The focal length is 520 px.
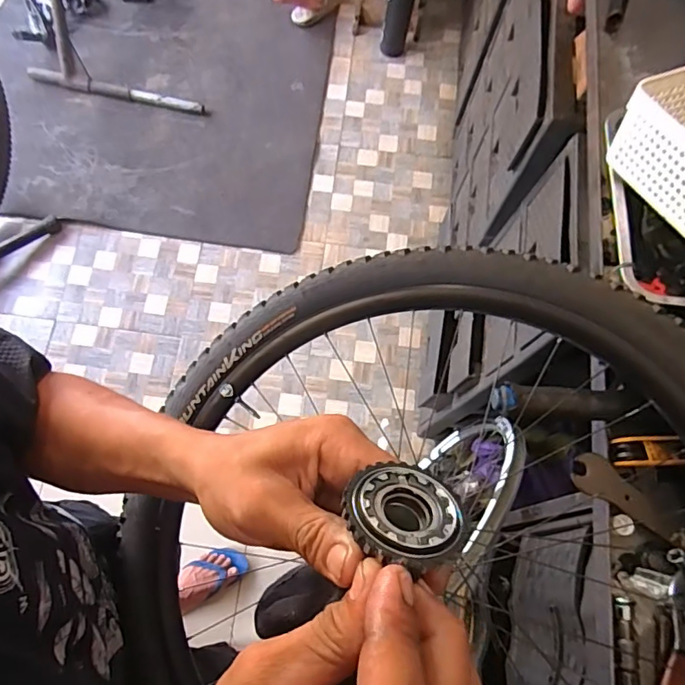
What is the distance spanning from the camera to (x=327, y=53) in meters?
2.032

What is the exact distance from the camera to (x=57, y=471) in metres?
0.353

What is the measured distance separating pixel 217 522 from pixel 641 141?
0.632 meters

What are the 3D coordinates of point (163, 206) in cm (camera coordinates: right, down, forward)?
(-59.3, -42.4, 171.8)

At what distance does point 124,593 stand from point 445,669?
20.77 inches

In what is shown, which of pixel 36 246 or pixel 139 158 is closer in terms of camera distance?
pixel 36 246

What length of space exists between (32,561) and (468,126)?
5.907 ft

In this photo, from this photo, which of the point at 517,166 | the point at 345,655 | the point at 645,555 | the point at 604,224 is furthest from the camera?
the point at 517,166

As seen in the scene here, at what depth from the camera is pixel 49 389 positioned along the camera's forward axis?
356 millimetres

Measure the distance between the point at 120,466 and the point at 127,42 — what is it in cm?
216.5

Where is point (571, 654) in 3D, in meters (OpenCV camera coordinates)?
(0.279, 0.386, 0.609)

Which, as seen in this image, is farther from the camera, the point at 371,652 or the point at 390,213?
the point at 390,213

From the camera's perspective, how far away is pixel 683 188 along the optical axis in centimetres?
61.8

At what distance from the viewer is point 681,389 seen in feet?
1.871

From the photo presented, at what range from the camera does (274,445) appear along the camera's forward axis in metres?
0.242

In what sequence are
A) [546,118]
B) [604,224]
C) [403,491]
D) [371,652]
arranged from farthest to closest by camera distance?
[546,118] > [604,224] > [403,491] > [371,652]

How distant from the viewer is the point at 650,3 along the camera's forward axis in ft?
3.139

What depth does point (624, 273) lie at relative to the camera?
626mm

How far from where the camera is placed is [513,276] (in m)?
0.644

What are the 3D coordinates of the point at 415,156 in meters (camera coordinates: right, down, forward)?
(0.228, -0.601, 1.915)

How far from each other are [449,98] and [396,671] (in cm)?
210.0

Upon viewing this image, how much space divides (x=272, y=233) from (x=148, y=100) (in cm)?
66.2

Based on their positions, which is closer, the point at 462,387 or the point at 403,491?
the point at 403,491
